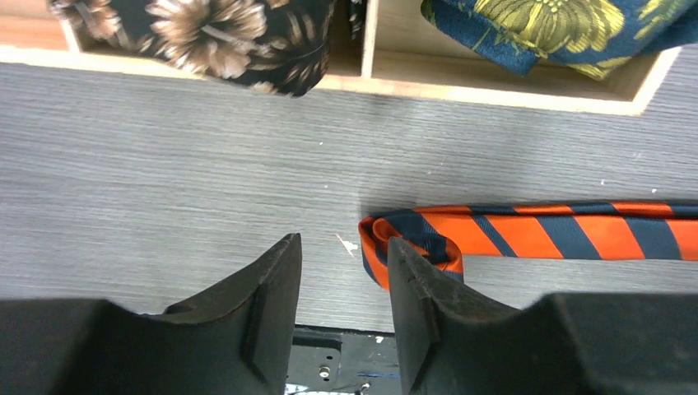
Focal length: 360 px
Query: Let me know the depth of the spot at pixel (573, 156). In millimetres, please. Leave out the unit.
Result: 208
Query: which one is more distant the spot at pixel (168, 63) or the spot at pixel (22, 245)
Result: spot at pixel (22, 245)
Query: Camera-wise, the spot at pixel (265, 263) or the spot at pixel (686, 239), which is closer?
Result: spot at pixel (265, 263)
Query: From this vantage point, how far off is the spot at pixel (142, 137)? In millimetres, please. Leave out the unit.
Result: 208
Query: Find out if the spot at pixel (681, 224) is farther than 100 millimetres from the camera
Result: Yep
